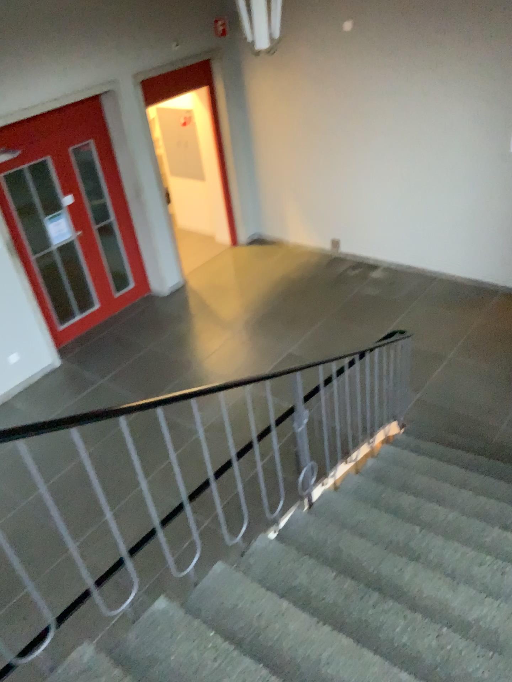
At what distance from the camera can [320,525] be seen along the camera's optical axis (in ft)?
9.50

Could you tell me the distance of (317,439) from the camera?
4.32 metres

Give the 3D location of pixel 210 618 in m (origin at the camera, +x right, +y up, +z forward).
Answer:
(-0.17, -1.08, 2.17)

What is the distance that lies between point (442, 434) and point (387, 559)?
6.52 feet

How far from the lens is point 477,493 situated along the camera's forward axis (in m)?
3.48

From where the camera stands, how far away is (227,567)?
2.39 meters

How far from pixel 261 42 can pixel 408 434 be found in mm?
3127

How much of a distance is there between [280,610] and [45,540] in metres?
2.35

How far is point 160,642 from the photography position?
192cm

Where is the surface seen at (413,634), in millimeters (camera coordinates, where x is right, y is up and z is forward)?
(600, -1138, 2164)

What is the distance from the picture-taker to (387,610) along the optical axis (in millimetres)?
2273

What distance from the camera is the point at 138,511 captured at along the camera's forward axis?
4.18 m

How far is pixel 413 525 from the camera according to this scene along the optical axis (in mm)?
3021

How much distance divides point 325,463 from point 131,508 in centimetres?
145

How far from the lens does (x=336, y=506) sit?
309 centimetres

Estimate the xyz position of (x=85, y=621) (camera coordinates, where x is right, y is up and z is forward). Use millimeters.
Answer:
(-854, -1448, 2881)
